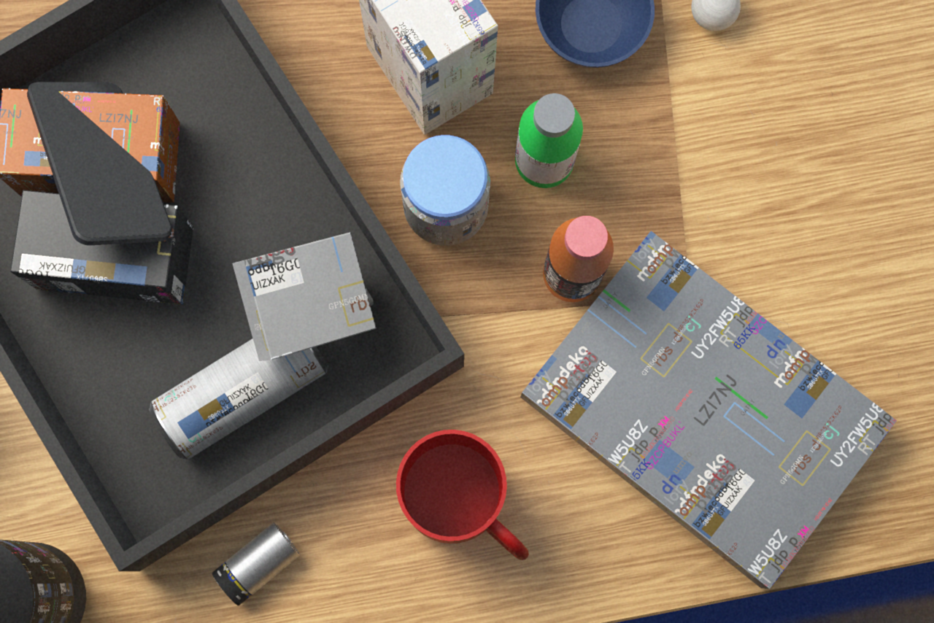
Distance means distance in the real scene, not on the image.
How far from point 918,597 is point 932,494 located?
0.311ft

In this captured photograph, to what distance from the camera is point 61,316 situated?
124.4cm

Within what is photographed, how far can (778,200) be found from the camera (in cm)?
126.9

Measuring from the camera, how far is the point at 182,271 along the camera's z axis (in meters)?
1.227

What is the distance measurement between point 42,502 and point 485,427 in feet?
1.160

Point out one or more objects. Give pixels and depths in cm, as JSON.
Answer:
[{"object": "box", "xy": [98, 265], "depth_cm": 117.4}, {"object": "battery", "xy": [255, 564], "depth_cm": 118.5}]

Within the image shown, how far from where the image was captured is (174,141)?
4.105ft

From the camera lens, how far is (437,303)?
1.250m

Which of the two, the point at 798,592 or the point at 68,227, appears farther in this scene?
the point at 798,592

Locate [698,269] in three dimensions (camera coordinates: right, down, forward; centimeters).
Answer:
(18.2, -3.3, 122.1)

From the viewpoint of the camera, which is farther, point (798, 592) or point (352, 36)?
point (798, 592)

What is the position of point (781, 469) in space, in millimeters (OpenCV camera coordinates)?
(241, 121, 1196)

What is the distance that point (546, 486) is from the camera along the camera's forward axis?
48.38 inches

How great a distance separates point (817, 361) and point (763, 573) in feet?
0.554

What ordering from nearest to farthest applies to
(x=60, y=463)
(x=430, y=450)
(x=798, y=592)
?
1. (x=60, y=463)
2. (x=430, y=450)
3. (x=798, y=592)

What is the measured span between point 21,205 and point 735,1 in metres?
0.586

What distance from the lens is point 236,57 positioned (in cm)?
128.0

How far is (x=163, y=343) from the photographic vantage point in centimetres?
124.0
